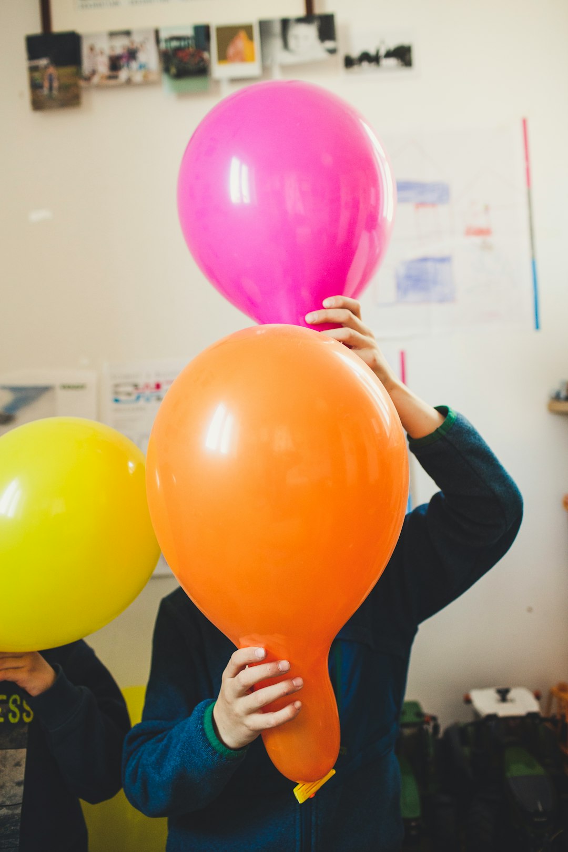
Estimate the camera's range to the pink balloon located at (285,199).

Depth: 59.9 cm.

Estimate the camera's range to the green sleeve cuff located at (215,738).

Depth: 60.5 cm.

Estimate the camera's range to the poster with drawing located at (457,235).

Depth: 133.2 cm.

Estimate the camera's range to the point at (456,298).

Depth: 133.3 cm.

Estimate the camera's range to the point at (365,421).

Depth: 49.7 cm.

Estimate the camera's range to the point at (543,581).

Depth: 133.6 cm.

